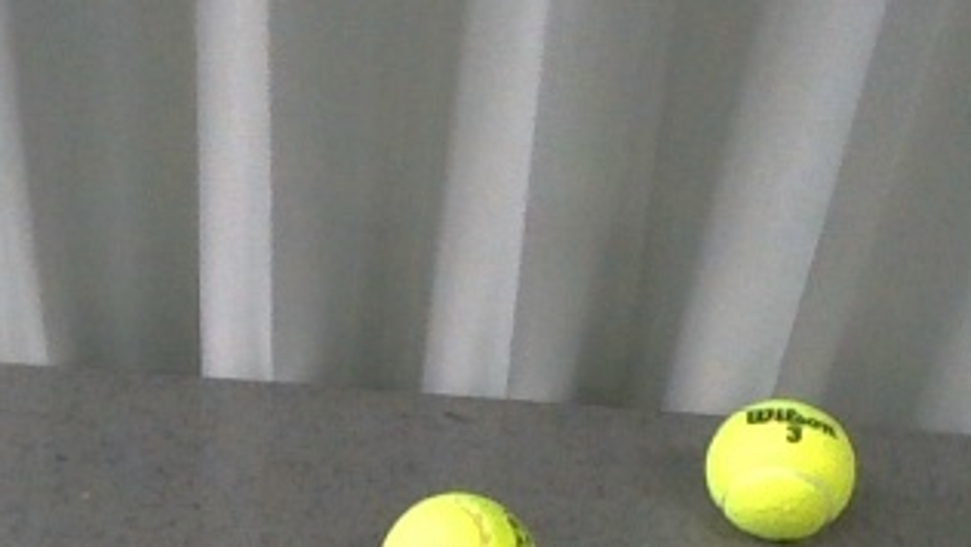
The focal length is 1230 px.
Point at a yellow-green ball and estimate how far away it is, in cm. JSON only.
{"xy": [778, 459], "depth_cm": 58.2}
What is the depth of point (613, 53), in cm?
61.0
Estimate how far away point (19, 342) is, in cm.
72.3
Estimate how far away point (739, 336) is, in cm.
69.1
